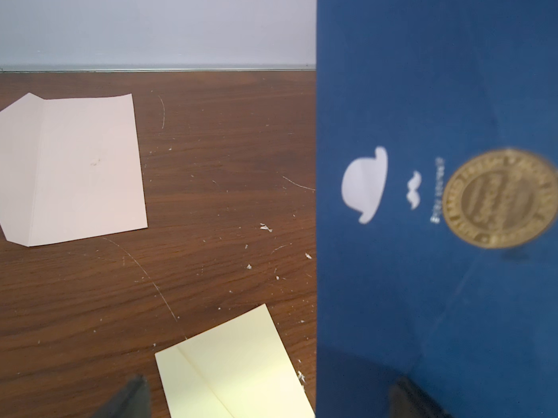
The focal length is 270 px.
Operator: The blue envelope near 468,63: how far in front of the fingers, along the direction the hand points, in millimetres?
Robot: Close to 12 mm.
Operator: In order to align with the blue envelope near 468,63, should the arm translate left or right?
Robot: Pretty sure it's right.
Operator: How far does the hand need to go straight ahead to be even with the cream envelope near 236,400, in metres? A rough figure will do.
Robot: Roughly 0.08 m ahead of the tips.
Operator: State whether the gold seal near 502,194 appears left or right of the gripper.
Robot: Pretty sure it's right.
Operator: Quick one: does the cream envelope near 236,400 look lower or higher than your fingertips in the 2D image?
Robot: In the 2D image, the cream envelope near 236,400 appears lower than the fingertips.
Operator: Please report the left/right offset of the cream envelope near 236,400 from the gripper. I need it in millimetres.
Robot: Looks like 27 mm left.
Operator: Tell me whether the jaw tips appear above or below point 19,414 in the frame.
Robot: In the frame, the jaw tips are above point 19,414.
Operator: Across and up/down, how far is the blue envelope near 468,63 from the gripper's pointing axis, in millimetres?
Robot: Move 48 mm right and 92 mm up.
